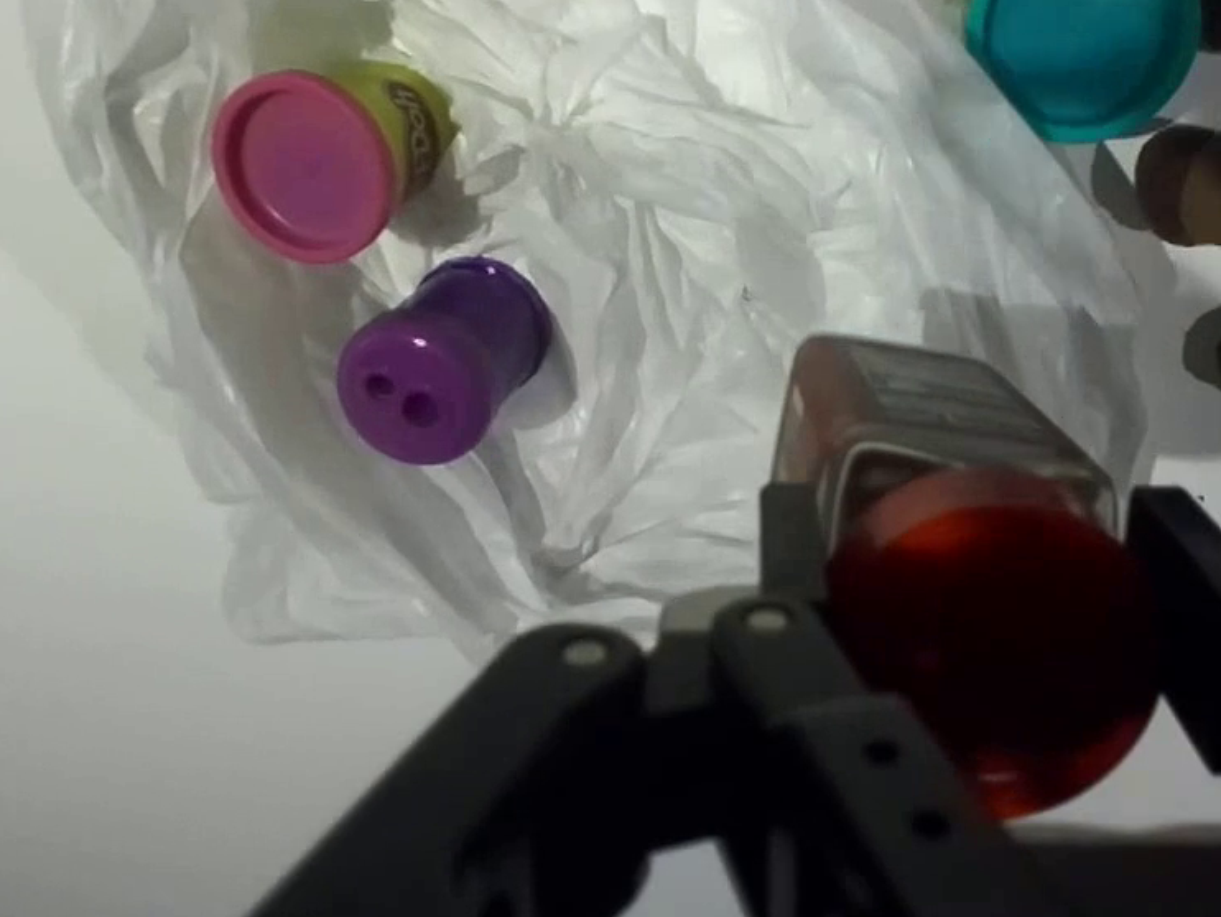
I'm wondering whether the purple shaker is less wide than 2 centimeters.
nope
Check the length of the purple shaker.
6.8 centimeters
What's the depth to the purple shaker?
32.6 centimeters
